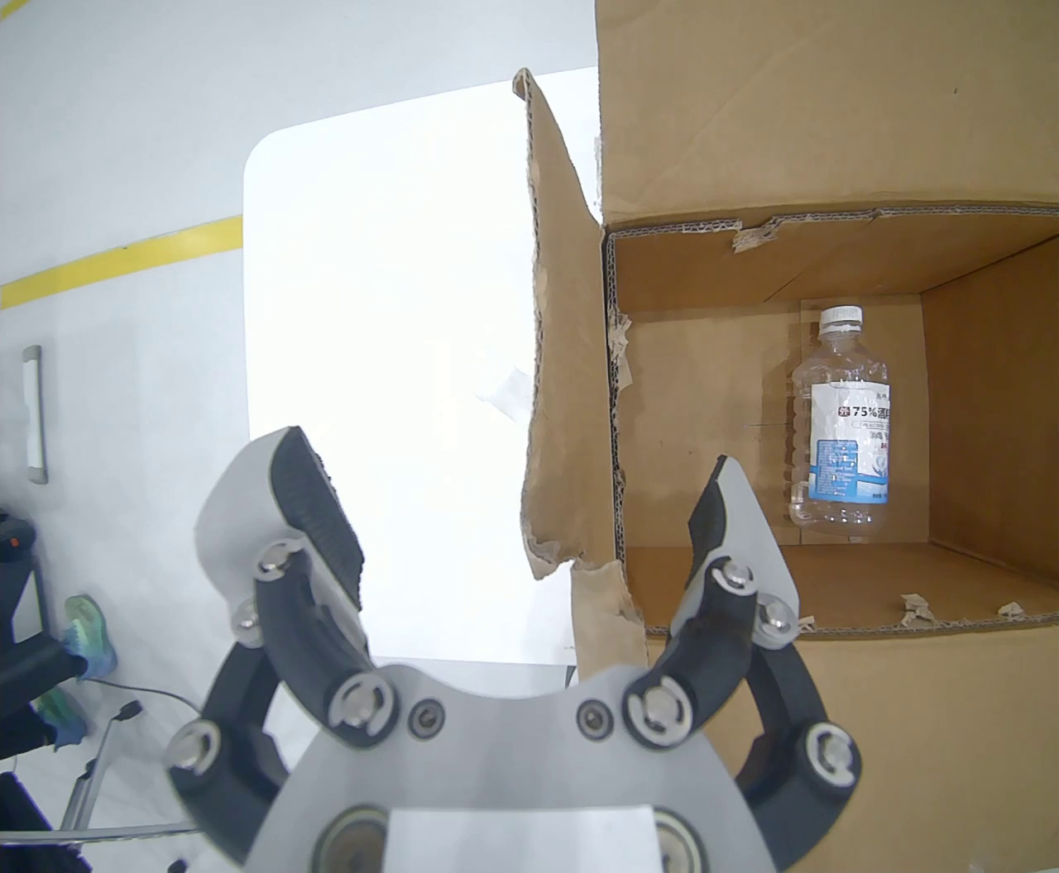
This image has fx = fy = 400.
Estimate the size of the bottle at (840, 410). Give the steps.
True size: about 18.2 cm
Edge pixels: (838, 533), (843, 306)
Size in pixels = sqrt((843 - 838)^2 + (533 - 306)^2) = 227 px
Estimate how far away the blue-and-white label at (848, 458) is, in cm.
30.6
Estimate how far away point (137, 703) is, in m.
1.19
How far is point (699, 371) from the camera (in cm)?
36.2
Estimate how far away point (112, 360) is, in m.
1.18
